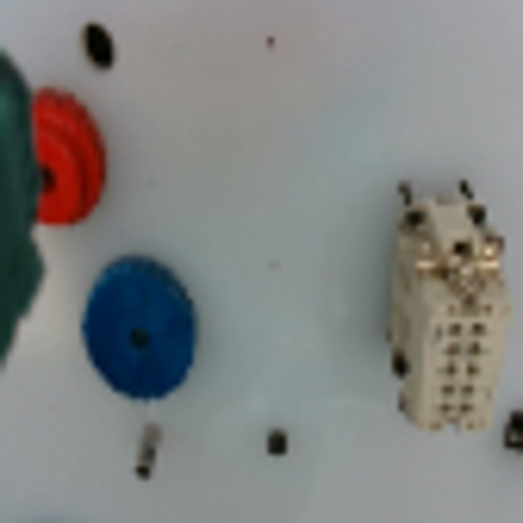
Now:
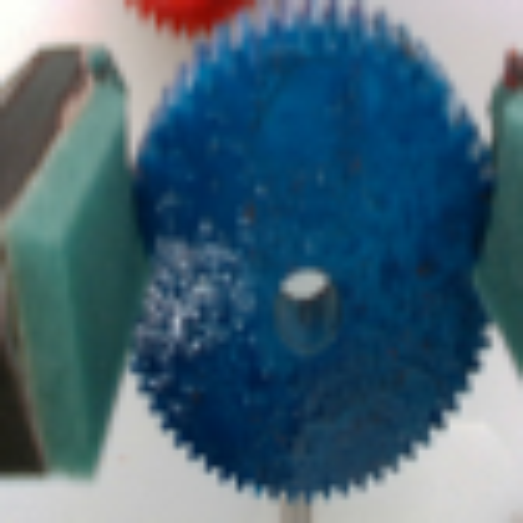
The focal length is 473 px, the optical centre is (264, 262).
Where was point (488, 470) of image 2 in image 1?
out of view
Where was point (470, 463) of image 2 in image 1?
out of view
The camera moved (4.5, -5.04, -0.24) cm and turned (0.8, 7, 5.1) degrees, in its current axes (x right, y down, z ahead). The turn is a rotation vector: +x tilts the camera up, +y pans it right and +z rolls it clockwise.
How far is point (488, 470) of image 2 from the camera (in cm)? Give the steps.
Match in image 1: out of view, so can't triangulate
Estimated depth ≈ 30.6 cm
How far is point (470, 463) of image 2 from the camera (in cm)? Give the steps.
Match in image 1: out of view, so can't triangulate
Estimated depth ≈ 30.2 cm
